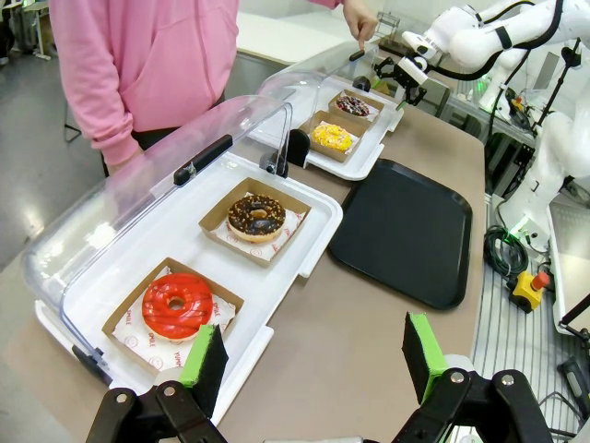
Relative to the camera, is the donut at (x=352, y=105) nearer than the tray at (x=405, y=229)?
No.
Relative to the camera, is the spot at (x=206, y=346) nearer than the spot at (x=393, y=273)?
Yes.
Relative to the camera, is the spot at (x=105, y=48) nearer than the spot at (x=45, y=212)?
Yes.
Relative to the camera, is the spot at (x=33, y=250) nearer than the spot at (x=321, y=129)?
Yes.
